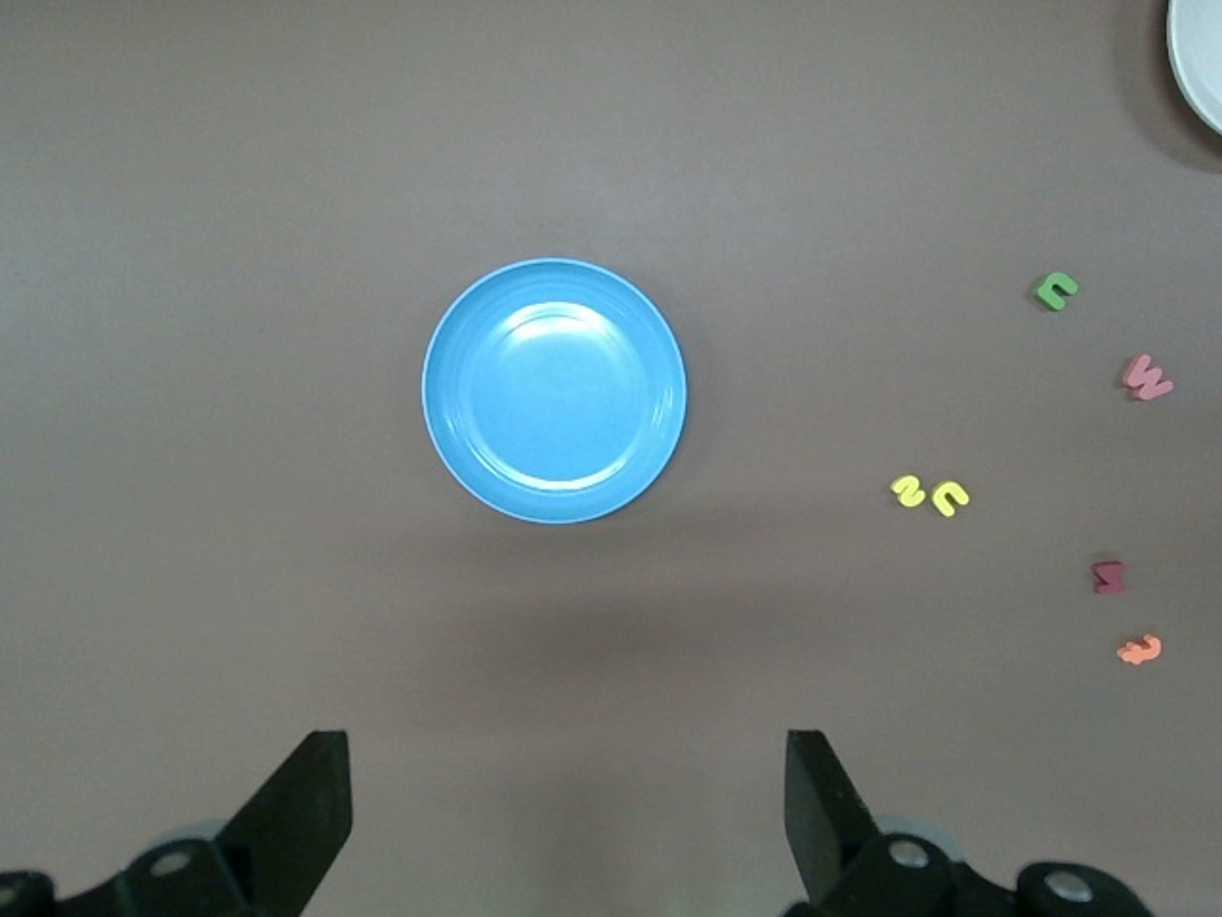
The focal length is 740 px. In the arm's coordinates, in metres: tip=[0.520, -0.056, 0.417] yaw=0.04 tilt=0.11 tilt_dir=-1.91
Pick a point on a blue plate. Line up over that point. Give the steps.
Blue plate: pixel (554, 363)
Going straight down, the gripper lands at: (625, 445)
Offset right in the image ≈ -0.054 m
Offset up in the image ≈ 0.062 m
Image right, in the arm's axes = (cos(yaw), sin(yaw)) = (cos(0.04), sin(0.04)) = (0.999, 0.040)
Image up, in the arm's axes = (-sin(yaw), cos(yaw)) = (-0.040, 0.999)
Move = offset right · image right + offset up · image up = -0.054 · (0.999, 0.040) + 0.062 · (-0.040, 0.999) = (-0.056, 0.060) m
Goal = tip + move = (0.520, -0.056) + (-0.056, 0.060) = (0.464, 0.004) m
Distance to move = √((-0.056)² + 0.060²) = 0.082 m
Lined up before the move (within 0.02 m)? 0.082 ≥ 0.02, so no
